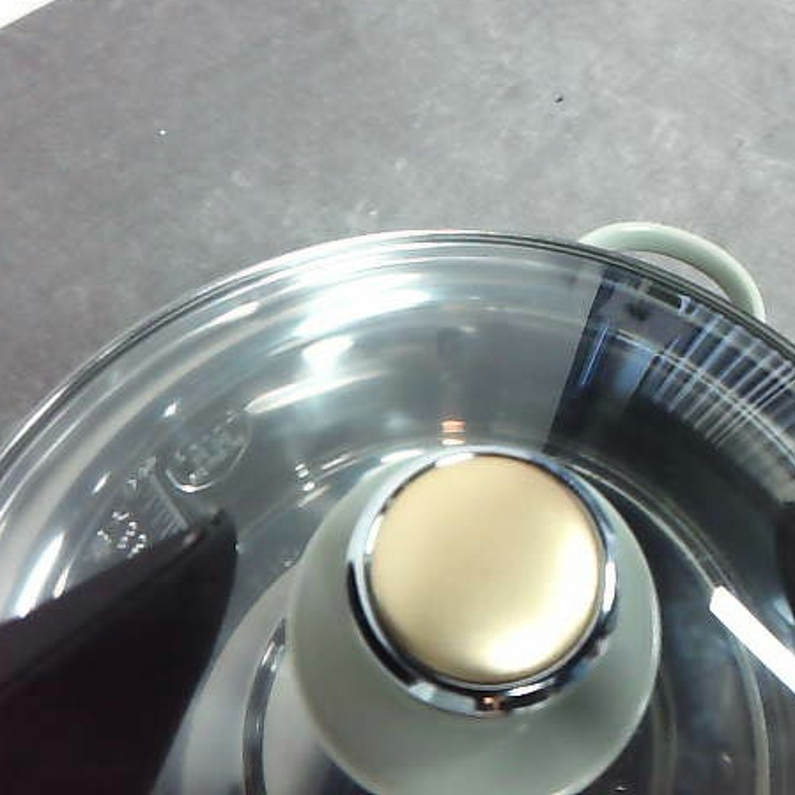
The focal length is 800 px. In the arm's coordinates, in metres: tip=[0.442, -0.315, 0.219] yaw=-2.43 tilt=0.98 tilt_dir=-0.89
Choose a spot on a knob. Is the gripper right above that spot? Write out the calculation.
Knob: pixel (486, 569)
Spot straight below the gripper: (505, 547)
Gap right in the image ~ -0.003 m
Gap up in the image ~ -0.004 m
Image right, in the arm's axes = (cos(yaw), sin(yaw)) = (cos(-2.43), sin(-2.43)) = (-0.757, -0.653)
Image up, in the arm's axes = (-sin(yaw), cos(yaw)) = (0.653, -0.757)
Move = gap right * image right + gap up * image up = -0.003 * (-0.757, -0.653) + (-0.004) * (0.653, -0.757) = (0.000, 0.005) m
New position = tip + move = (0.442, -0.315) + (0.000, 0.005) = (0.442, -0.310) m
Distance to move = sqrt(0.000**2 + 0.005**2) = 0.005 m
Lined up (within 0.02 m)? 0.005 < 0.02, so yes
